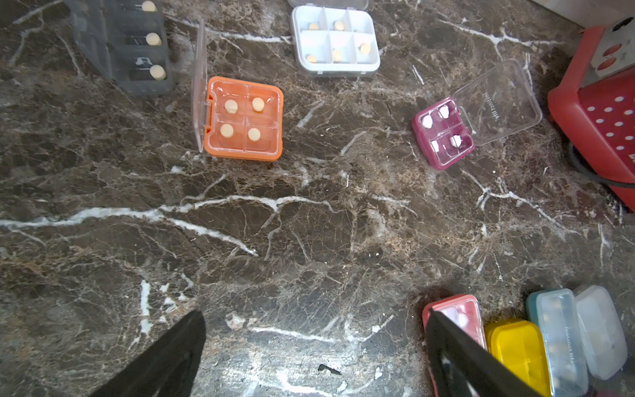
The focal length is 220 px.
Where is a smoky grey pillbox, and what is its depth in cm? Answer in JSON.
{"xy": [137, 47], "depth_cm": 18.3}
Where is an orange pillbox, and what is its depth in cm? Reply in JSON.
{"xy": [244, 118], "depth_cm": 20.9}
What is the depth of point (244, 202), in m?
0.209
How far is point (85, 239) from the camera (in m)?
0.174
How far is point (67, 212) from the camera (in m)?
0.173
